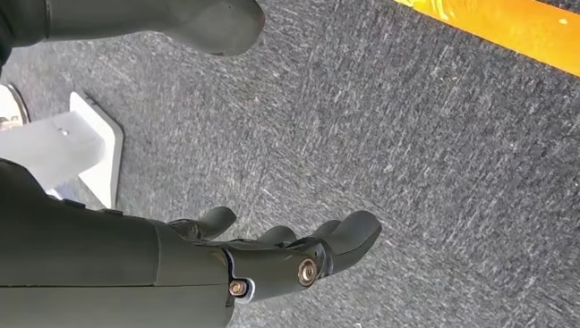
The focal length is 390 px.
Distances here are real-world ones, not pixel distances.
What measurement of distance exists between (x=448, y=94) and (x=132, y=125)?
2.884 ft

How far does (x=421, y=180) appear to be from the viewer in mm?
640

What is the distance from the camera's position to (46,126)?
3.769 feet

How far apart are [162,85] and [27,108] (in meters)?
0.98

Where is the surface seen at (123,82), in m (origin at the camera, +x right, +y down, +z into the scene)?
(-0.482, -0.235, 1.097)

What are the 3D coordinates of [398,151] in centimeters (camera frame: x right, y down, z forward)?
(17.9, -2.0, 65.1)

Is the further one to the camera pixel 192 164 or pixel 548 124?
pixel 192 164

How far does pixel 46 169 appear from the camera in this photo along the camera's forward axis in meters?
1.06

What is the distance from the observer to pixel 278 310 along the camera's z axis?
923 mm

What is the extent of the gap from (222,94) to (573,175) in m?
0.65

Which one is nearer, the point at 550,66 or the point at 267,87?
the point at 550,66

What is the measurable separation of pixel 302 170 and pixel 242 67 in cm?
25.1

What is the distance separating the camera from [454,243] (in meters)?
0.63

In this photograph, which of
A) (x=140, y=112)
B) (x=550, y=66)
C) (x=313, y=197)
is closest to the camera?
(x=550, y=66)

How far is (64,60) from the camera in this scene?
127.6cm

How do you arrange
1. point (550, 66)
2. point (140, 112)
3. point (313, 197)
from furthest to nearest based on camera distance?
point (140, 112)
point (313, 197)
point (550, 66)

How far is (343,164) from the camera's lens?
2.369 ft

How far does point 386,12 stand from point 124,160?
0.92m

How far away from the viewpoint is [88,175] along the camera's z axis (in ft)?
4.31

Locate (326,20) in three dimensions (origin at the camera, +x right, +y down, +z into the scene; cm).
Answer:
(6.1, -24.6, 67.4)

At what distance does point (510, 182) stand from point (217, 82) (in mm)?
602

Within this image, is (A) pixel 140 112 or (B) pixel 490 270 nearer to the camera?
(B) pixel 490 270

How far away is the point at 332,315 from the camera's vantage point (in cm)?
82.3
